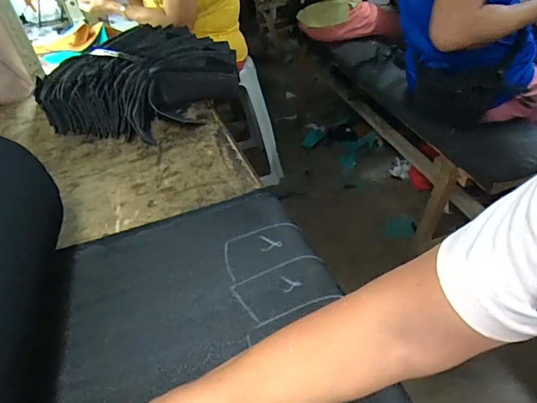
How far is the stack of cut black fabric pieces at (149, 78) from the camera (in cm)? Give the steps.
Edges: (50, 125), (227, 43)
True size ≈ 43.7 cm
Size in the image = √((227 - 50)² + (125 - 43)²) = 195 px
Focal length ≈ 400 px
Depth = focal length × true size / size in the image = 400 × 43.7 / 195 = 89.6 cm
